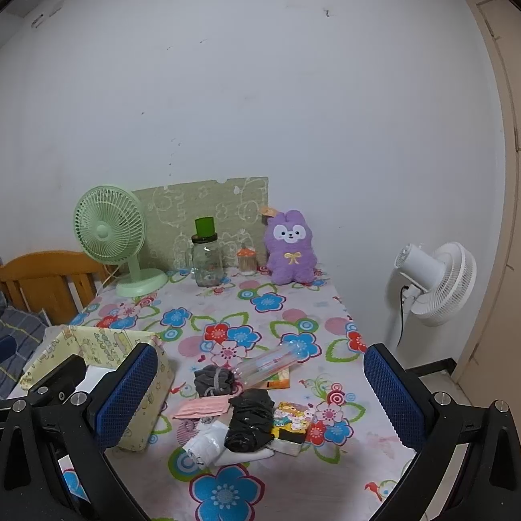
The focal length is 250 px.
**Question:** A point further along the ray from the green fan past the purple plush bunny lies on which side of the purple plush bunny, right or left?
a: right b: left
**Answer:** a

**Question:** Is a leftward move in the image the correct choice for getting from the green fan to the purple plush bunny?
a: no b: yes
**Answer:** a

